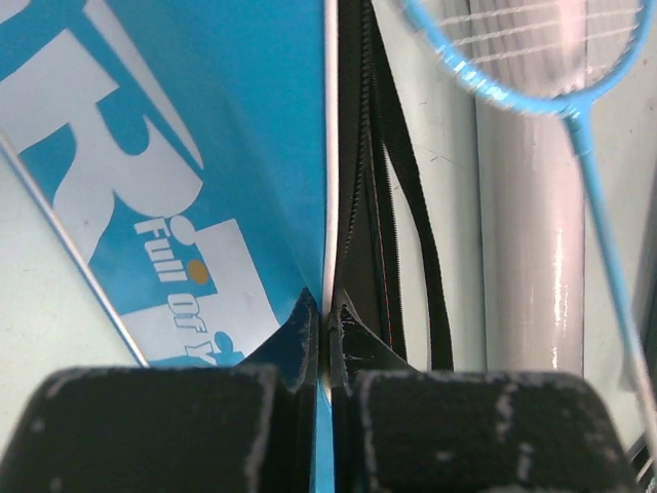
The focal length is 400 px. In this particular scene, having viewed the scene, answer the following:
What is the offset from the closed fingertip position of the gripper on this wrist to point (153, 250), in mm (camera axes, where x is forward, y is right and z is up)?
(36, -81, 17)

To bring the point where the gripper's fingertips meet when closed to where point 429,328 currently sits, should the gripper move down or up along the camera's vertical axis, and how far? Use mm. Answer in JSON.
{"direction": "down", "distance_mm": 40}

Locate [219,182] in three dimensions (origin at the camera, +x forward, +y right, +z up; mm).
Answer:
(156, -44, 26)

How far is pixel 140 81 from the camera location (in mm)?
155

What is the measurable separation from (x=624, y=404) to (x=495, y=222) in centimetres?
27.2

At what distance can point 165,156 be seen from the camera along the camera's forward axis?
0.535 ft

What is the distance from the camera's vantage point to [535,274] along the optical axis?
0.267 m

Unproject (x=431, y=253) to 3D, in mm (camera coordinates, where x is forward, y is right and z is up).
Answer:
(284, 70, -2)

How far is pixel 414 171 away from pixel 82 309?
8.46 inches

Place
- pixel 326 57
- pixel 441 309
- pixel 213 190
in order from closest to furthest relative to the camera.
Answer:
1. pixel 326 57
2. pixel 213 190
3. pixel 441 309

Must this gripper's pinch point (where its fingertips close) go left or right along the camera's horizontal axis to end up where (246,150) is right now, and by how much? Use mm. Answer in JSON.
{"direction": "left", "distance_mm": 28}

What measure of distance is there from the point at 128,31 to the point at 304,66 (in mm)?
82

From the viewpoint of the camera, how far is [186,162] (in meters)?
0.160

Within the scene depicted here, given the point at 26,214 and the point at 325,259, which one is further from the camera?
the point at 26,214

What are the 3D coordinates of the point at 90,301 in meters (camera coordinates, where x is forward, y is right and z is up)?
(0.216, -0.131, -0.028)

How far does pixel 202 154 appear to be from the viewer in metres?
0.155

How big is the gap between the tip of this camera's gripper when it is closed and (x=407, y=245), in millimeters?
138

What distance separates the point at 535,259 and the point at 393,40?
6.66 inches

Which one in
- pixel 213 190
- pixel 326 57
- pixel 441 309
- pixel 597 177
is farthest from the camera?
pixel 597 177

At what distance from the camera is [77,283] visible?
21.1 centimetres

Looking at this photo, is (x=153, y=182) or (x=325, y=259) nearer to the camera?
(x=325, y=259)

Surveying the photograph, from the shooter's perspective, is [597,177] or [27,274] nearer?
[27,274]

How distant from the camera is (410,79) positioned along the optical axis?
26.1cm

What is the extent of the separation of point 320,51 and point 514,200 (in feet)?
0.655

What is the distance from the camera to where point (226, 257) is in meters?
0.168

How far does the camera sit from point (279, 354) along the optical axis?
0.086m

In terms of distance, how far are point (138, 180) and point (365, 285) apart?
149 millimetres
